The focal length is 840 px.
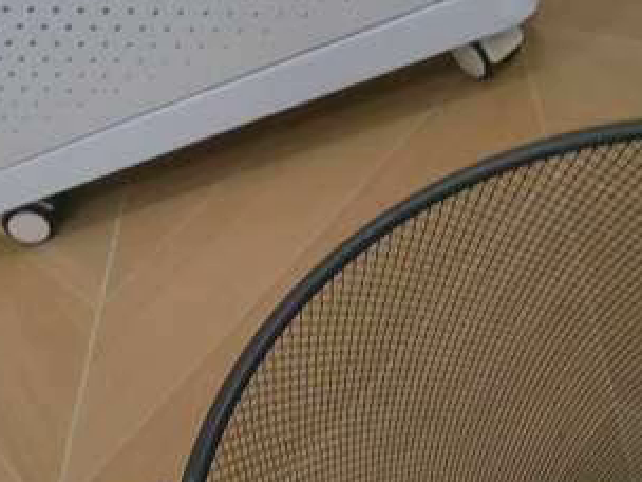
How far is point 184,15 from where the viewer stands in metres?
0.63

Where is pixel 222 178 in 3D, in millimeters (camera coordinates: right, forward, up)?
(-90, 765, 55)

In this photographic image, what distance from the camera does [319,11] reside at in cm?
63.5

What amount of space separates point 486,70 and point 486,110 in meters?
0.04

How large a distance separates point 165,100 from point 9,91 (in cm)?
12.5

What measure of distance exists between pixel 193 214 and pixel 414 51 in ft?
0.79

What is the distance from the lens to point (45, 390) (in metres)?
0.68

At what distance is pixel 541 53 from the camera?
2.322 ft

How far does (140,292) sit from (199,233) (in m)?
0.07

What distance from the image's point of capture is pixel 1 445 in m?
0.66

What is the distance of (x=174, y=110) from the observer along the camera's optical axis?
69.4 cm

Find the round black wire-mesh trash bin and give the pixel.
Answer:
(626,368)

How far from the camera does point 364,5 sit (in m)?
0.63

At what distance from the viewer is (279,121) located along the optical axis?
0.79m

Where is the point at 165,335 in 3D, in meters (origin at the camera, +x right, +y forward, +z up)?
(-0.126, 0.667, -0.076)
